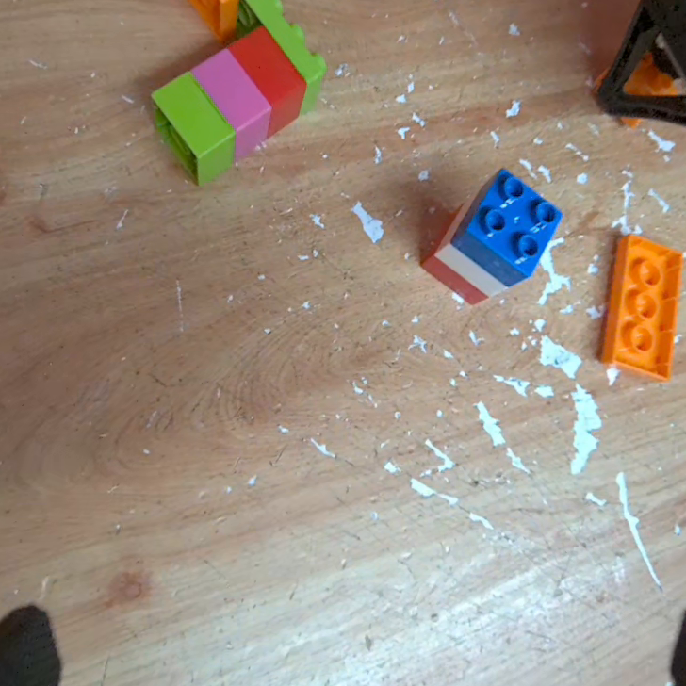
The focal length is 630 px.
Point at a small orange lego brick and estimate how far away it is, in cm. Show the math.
Location: (648, 268)
Opposite edges: (635, 369), (654, 244)
Span in the image = √((654 - 635)² + (369 - 244)²) = 126 px
Actual span ≈ 6.3 cm
Depth = focal length × actual span / span in the image = 630 × 6.3 / 126 = 31.5 cm
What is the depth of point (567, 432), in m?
0.302
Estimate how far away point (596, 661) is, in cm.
28.2
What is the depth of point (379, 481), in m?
0.277
